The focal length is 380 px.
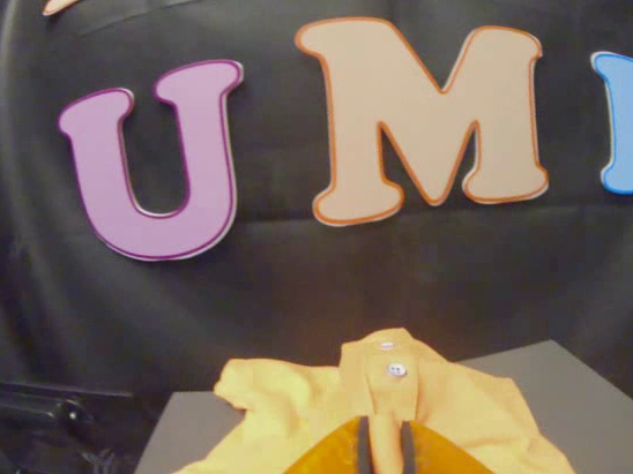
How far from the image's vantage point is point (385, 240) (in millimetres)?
502

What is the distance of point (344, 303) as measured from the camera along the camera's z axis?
529 mm

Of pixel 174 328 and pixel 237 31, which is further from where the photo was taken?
pixel 174 328

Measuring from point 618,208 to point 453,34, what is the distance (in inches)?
16.19

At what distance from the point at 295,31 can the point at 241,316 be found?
1.498ft

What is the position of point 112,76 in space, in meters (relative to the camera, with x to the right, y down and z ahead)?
(-0.313, -0.271, 0.450)

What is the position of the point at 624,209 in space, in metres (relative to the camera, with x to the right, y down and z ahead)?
(0.499, -0.067, 0.473)

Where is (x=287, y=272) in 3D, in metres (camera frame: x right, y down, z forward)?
(-0.042, 0.056, 0.520)

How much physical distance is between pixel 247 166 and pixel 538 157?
0.398 meters

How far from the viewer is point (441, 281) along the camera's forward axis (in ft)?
1.692

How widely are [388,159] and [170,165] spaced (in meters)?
0.292

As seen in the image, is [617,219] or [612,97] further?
[617,219]

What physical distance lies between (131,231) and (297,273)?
260mm

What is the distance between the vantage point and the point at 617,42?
39.2cm

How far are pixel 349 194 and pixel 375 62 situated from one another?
20.0 cm

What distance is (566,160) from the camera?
1.499ft

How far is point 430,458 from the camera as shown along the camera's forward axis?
0.097 m

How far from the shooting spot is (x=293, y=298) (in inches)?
20.84

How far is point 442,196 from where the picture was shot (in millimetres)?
478

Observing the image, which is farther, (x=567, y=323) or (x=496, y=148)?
(x=567, y=323)

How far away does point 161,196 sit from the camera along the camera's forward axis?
0.501 metres
